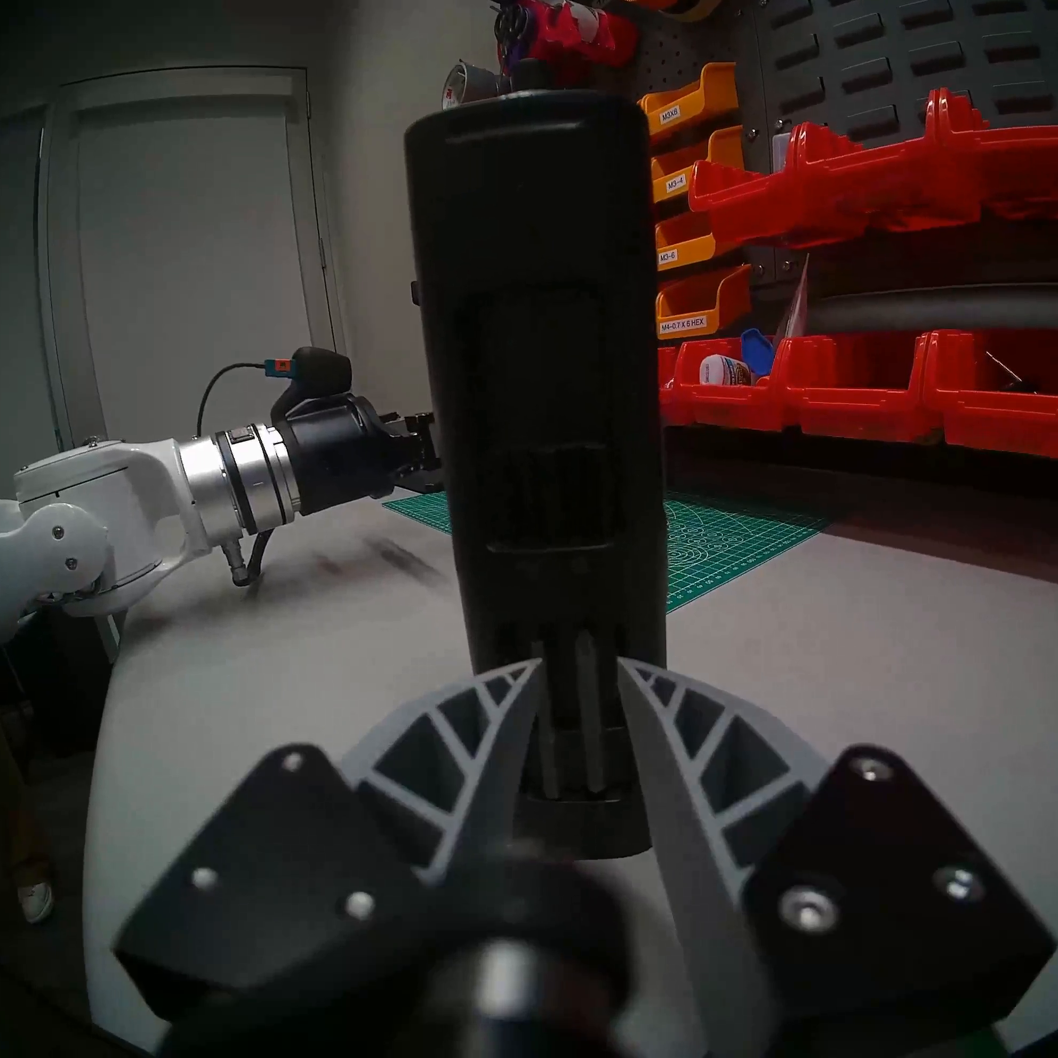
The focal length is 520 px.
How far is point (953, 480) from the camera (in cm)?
50.8
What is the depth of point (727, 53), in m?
0.502
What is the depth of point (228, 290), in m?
1.814
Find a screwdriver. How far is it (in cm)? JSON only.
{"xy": [543, 367], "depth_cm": 10.8}
